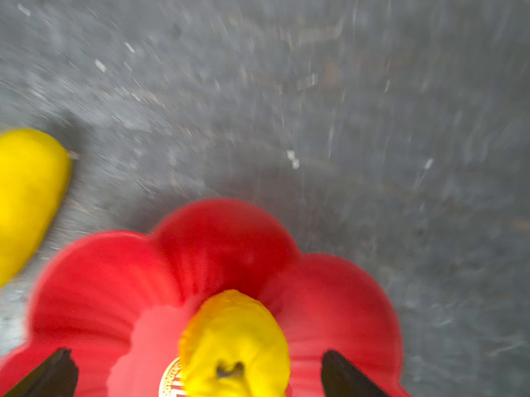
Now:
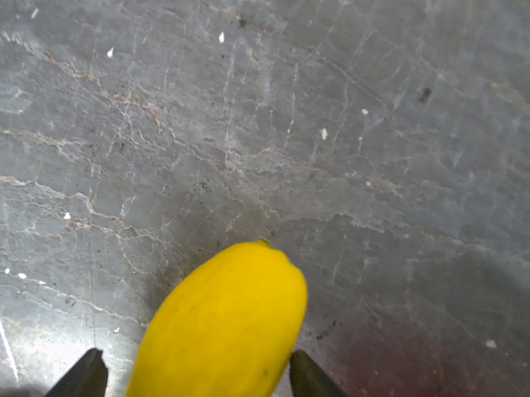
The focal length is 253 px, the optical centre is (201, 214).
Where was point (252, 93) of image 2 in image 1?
[48, 44]
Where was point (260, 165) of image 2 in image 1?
[55, 91]
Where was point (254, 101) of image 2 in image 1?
[49, 49]
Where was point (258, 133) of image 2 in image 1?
[52, 69]
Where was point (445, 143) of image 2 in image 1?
[195, 64]
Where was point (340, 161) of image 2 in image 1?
[113, 83]
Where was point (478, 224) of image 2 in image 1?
[227, 120]
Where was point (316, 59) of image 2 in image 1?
[93, 17]
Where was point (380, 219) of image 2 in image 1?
[148, 122]
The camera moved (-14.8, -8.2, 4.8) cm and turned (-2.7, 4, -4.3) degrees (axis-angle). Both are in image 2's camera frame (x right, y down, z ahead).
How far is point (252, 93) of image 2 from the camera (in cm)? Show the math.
Match in image 1: (48, 44)
Lens distortion: small, but non-square pixels can throw off triangulation
Depth ≈ 13.1 cm
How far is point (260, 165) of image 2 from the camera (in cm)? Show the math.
Match in image 1: (55, 91)
Lens distortion: small, but non-square pixels can throw off triangulation
Depth ≈ 13.2 cm
